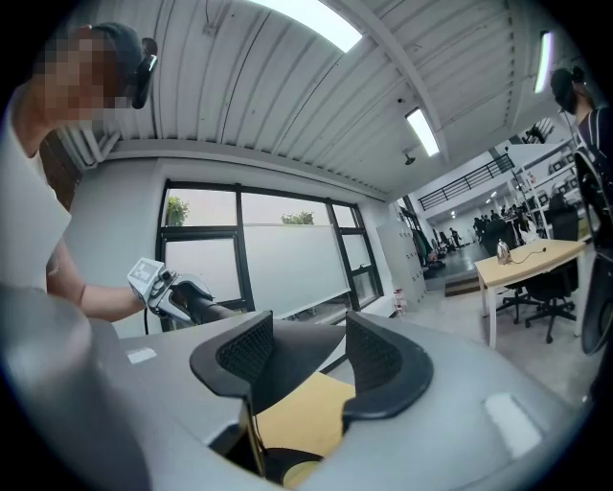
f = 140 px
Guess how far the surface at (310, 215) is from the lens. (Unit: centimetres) 251.3 centimetres.
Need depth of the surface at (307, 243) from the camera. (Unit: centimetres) 226.3 centimetres.
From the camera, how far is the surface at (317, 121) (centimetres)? 145.0 centimetres.
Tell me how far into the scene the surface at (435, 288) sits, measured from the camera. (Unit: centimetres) 282.7 centimetres.
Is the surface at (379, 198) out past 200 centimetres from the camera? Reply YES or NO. YES.
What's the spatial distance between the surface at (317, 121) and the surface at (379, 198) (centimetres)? 267.0 centimetres.
